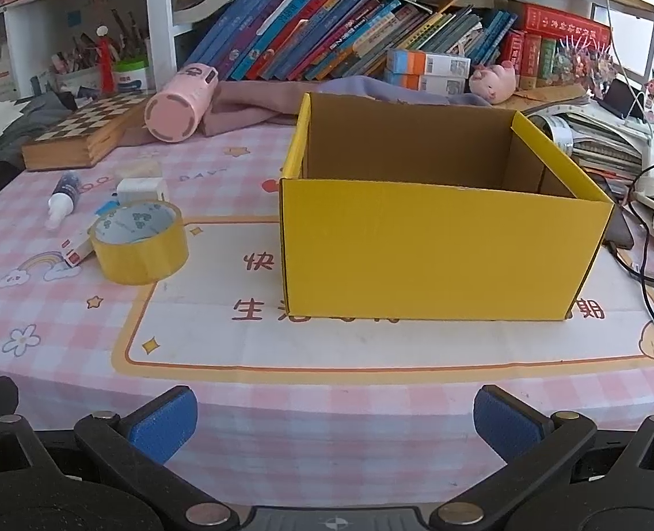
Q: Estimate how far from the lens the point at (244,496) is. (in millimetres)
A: 321 mm
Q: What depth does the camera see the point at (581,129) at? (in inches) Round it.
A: 22 in
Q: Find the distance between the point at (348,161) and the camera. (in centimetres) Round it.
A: 47 cm
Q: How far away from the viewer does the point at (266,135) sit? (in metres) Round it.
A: 0.64 m
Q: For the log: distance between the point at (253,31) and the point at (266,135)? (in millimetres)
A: 259 mm
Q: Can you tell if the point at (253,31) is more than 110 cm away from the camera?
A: no
